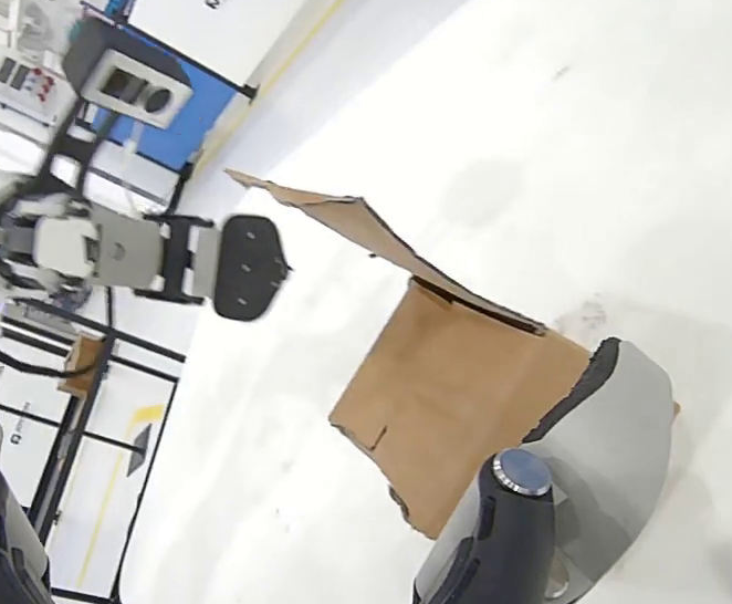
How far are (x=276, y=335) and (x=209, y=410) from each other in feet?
0.517

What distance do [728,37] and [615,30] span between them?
0.071 meters

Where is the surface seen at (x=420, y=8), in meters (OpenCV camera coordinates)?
(0.209, -1.147, 2.132)

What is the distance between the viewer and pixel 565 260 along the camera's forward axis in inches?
11.67

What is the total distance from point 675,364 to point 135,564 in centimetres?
66.5

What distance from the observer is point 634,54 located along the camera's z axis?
30.5 centimetres

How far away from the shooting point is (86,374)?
1383 millimetres

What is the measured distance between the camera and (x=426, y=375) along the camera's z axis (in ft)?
0.780

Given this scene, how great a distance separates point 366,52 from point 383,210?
7.268ft

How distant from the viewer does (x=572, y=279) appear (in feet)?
0.948

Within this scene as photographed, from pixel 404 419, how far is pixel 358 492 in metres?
0.146

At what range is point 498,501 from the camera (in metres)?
0.079

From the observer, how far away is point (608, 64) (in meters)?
0.316

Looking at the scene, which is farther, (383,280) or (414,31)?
(414,31)

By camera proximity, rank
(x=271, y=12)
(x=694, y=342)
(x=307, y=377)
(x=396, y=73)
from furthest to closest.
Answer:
(x=271, y=12), (x=396, y=73), (x=307, y=377), (x=694, y=342)

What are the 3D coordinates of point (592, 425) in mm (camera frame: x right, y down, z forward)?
(36, 20, 91)

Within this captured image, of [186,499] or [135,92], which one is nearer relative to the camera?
[135,92]

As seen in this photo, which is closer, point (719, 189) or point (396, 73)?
point (719, 189)

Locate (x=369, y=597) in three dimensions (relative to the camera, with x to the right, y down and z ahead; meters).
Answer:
(0.002, 0.177, 0.315)

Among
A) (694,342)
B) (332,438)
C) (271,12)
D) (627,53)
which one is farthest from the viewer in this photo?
(271,12)

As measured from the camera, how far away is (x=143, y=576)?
59.5 centimetres

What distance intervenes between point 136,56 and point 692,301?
0.932 ft

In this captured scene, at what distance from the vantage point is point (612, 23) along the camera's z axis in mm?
326
